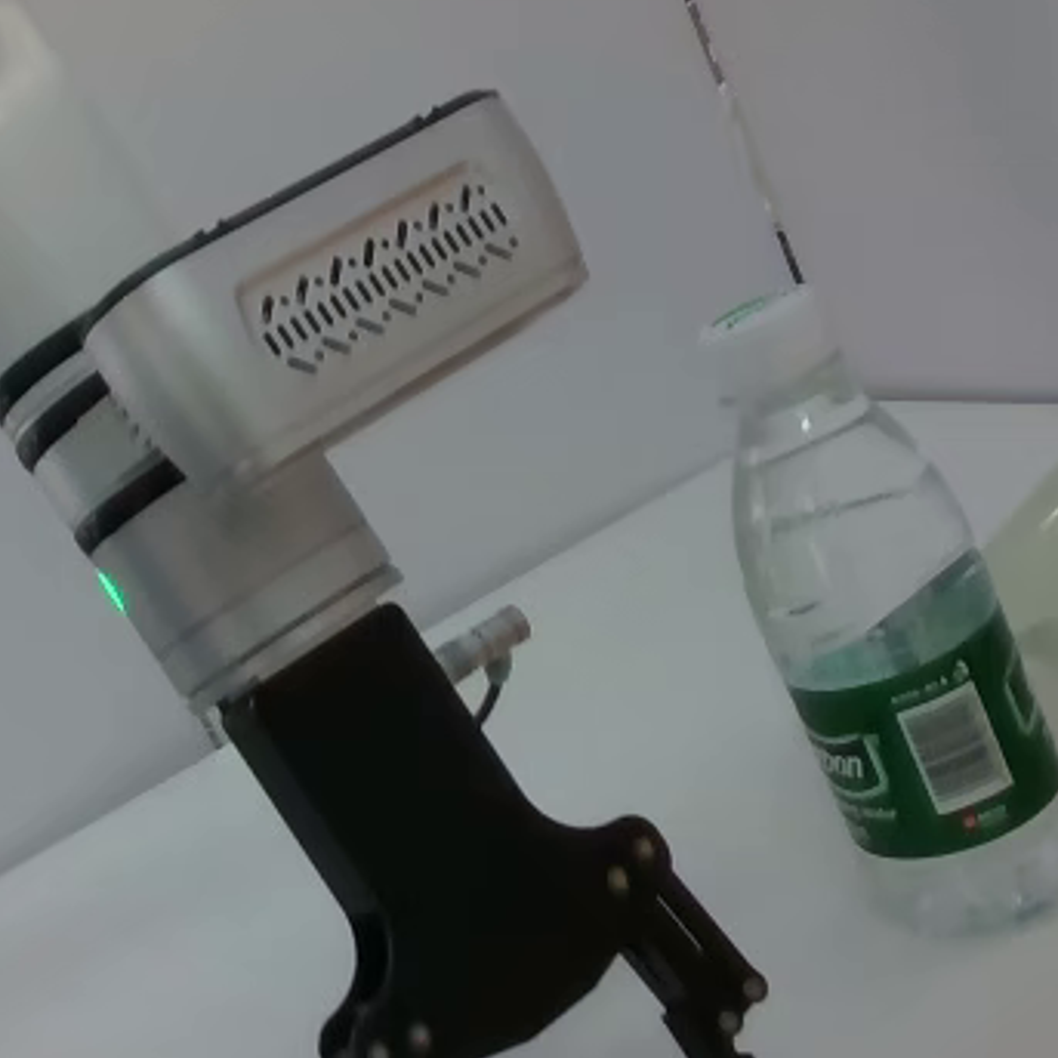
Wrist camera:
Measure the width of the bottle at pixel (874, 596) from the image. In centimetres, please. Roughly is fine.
Approximately 6cm.
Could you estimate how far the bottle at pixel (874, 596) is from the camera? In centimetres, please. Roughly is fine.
Approximately 48cm.
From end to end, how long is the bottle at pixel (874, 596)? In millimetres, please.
Approximately 182mm.
